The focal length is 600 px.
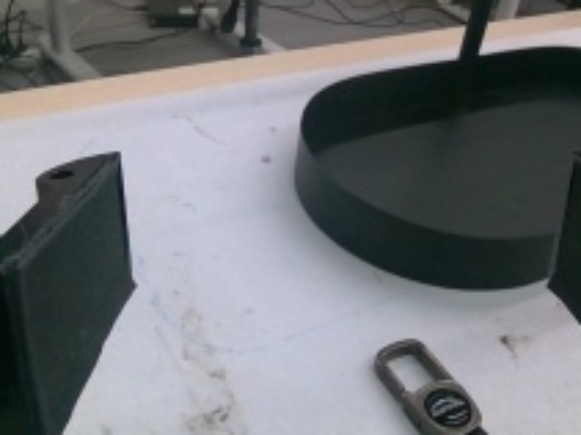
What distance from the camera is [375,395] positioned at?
0.712 ft

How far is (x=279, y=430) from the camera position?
20.3cm

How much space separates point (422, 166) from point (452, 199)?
0.031 m

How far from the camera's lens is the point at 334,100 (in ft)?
1.134

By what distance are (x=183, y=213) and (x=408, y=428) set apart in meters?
0.143

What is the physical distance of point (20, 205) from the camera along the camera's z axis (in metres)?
0.282

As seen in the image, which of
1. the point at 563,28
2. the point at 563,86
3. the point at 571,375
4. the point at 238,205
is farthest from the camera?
the point at 563,28

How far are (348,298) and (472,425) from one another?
72 millimetres

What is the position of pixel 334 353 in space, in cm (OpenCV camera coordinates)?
(1.7, 5.1, 23.0)

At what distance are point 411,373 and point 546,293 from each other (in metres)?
0.083

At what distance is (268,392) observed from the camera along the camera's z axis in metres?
0.214

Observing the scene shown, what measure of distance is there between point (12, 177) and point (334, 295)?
0.566ft

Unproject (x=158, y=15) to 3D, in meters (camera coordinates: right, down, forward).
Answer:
(-0.474, -0.727, 2.106)

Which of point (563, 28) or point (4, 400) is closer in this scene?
point (4, 400)

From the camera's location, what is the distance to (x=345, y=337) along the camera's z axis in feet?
0.777

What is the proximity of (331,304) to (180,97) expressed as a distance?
0.193 metres

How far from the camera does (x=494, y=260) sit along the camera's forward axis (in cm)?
25.2

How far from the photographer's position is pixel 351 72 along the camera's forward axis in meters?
0.460

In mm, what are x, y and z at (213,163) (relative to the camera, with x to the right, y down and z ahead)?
(-42, -29, 324)

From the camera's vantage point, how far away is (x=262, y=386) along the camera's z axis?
215 mm

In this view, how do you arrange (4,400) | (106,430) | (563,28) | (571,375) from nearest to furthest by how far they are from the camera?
(4,400), (106,430), (571,375), (563,28)

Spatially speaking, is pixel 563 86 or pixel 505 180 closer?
pixel 505 180

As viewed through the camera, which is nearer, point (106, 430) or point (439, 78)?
point (106, 430)
